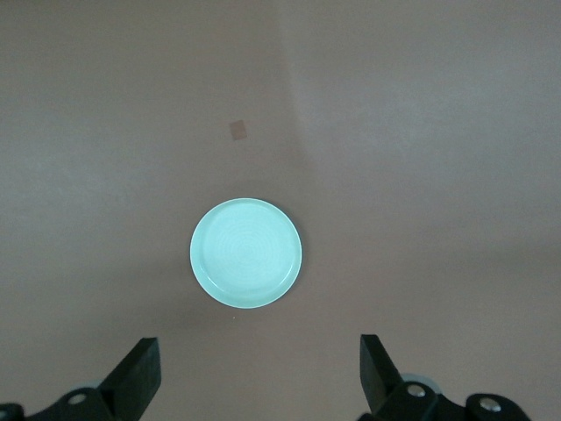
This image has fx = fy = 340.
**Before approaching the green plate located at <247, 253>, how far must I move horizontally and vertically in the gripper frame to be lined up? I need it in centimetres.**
5.0 cm to the left, 3.9 cm down.

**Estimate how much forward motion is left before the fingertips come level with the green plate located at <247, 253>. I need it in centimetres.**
40.8 cm.

